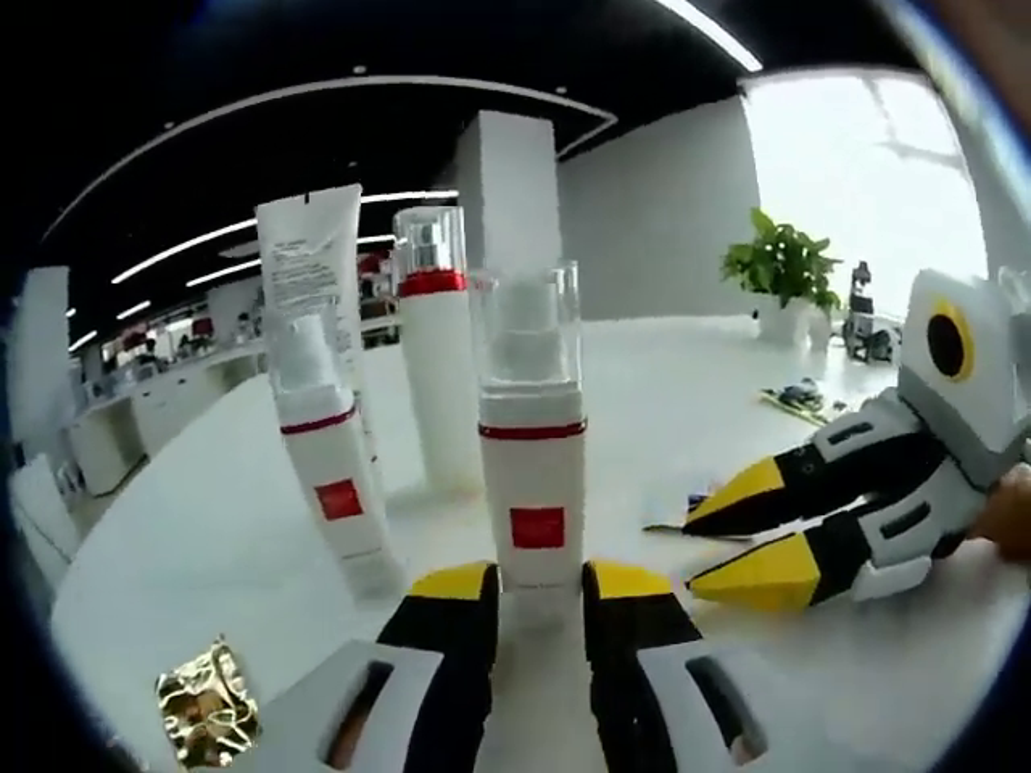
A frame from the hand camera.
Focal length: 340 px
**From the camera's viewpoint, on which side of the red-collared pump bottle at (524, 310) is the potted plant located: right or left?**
right

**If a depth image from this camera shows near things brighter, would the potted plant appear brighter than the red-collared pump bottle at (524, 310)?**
no

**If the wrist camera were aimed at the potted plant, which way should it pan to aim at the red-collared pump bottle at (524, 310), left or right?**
left

